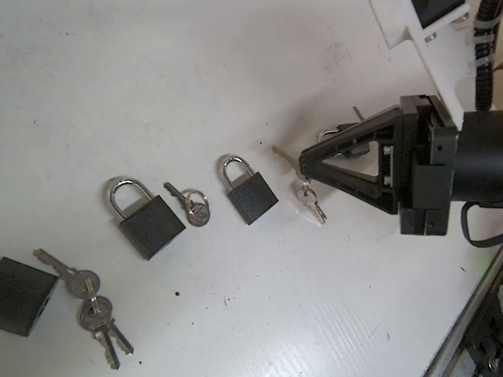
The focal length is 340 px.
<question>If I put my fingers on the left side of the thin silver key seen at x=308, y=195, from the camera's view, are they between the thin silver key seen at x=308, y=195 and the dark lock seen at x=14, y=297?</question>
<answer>yes</answer>
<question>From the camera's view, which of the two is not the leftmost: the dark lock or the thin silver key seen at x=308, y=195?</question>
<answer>the thin silver key</answer>
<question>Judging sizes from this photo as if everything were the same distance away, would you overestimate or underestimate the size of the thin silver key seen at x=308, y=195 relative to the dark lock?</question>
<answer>underestimate</answer>
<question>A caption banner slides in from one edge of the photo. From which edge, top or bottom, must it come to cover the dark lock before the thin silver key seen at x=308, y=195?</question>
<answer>bottom</answer>
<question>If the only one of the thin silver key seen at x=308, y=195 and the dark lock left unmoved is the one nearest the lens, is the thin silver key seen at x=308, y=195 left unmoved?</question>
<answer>no</answer>
